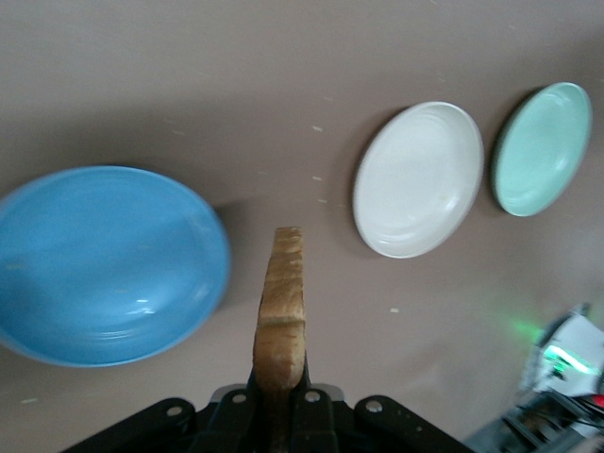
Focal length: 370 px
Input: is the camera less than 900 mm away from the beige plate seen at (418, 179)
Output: Yes
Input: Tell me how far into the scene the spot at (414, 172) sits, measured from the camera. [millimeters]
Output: I'd estimate 468 mm.
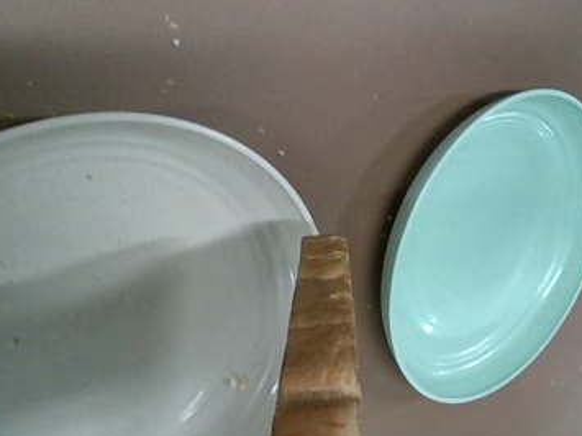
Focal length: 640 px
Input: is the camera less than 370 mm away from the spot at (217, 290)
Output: Yes
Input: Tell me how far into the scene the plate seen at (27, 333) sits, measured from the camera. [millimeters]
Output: I'd estimate 245 mm.
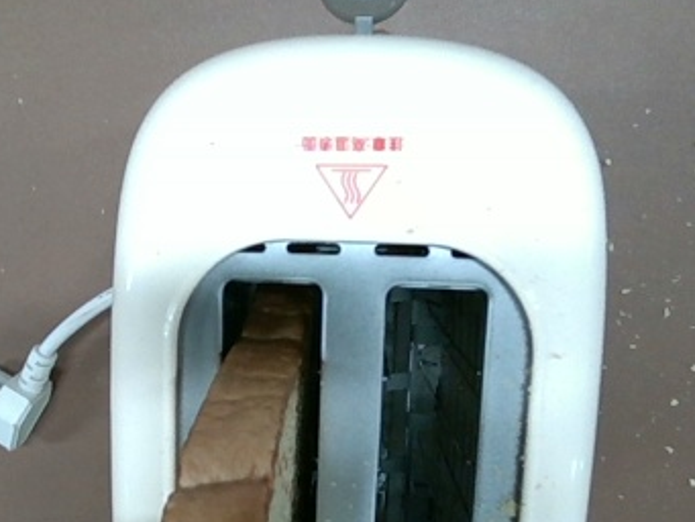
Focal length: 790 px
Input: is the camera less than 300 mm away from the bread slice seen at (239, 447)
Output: Yes
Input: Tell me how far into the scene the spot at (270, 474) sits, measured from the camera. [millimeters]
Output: I'd estimate 151 mm.
